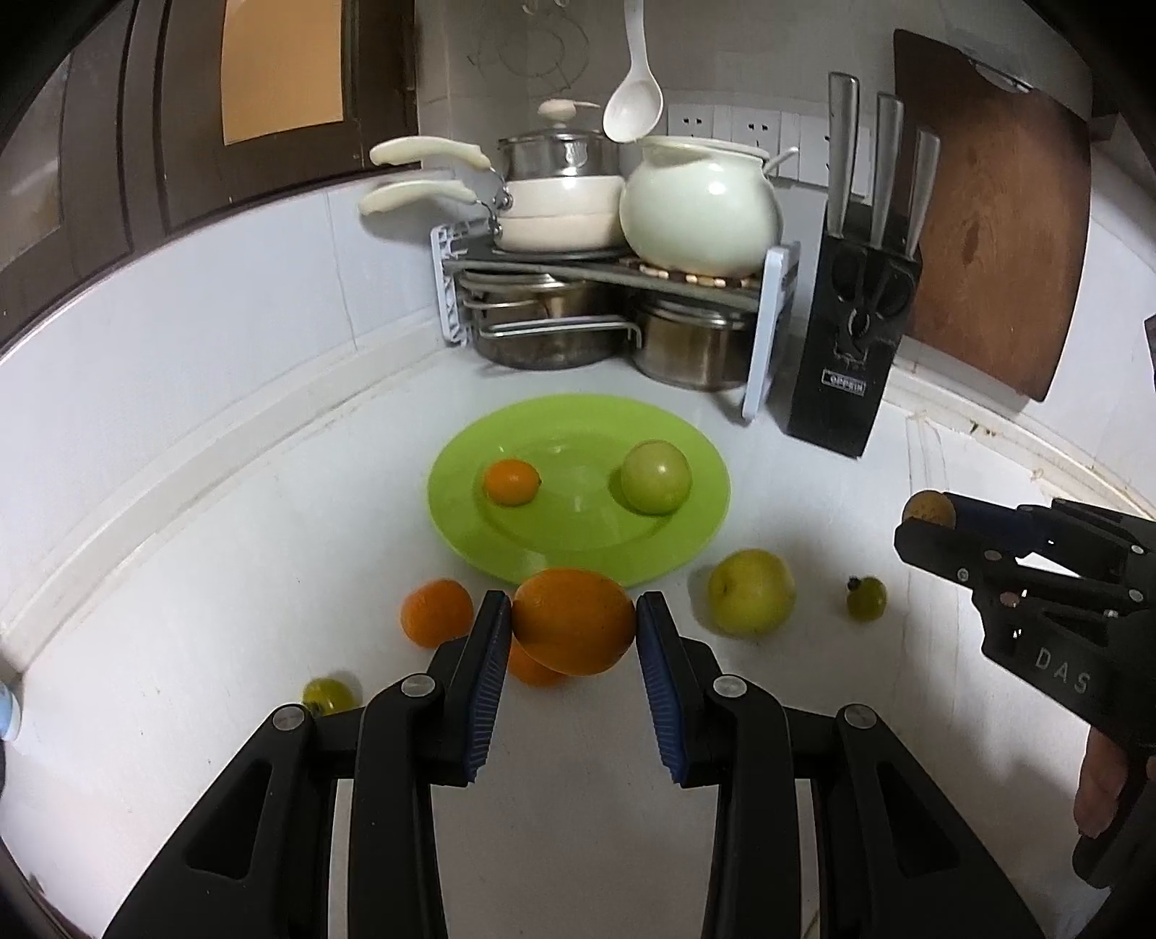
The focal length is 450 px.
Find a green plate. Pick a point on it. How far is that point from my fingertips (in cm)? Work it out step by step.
Where the fingertips would meet: pixel (571, 605), depth ≈ 13.1 cm
Green plate: pixel (576, 438), depth ≈ 37.6 cm
Ahead = object depth − fingertip depth = 37.6 − 13.1 = 24.5 cm
Right of the fingertips ≈ 0.3 cm
Down from the fingertips ≈ -7.8 cm
Straight-line distance = √(ahead² + right² + down²) = √(24.5² + 0.3² + (-7.8)²) = 25.7 cm
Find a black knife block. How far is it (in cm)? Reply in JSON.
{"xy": [865, 288], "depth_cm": 26.4}
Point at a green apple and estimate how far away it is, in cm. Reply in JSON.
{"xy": [752, 585], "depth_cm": 21.0}
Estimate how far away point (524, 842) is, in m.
0.151
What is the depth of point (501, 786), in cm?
17.3
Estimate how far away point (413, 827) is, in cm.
4.4
